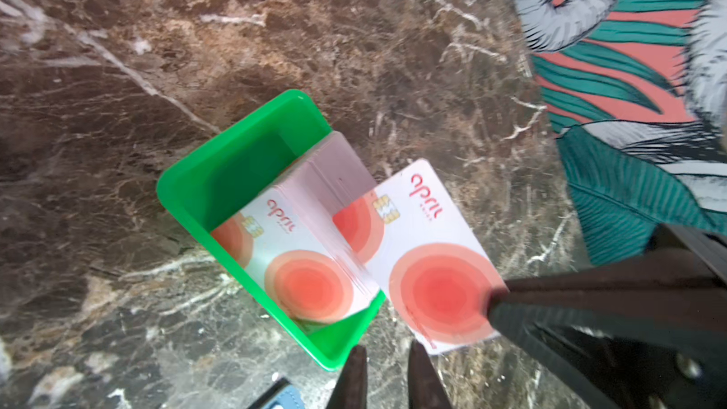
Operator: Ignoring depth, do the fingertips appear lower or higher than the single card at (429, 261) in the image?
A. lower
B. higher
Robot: A.
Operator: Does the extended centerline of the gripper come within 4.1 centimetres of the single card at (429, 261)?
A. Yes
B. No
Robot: A.
